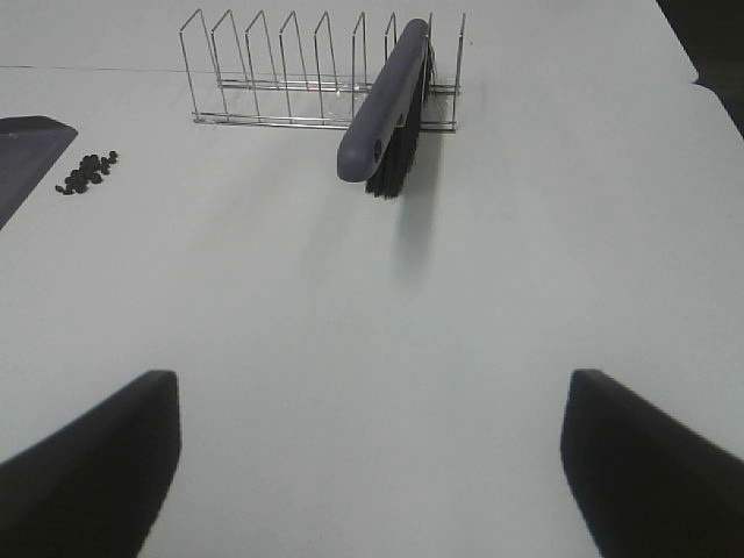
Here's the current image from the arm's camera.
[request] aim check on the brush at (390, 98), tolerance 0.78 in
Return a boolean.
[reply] false
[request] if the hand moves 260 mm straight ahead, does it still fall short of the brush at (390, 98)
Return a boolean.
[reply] true
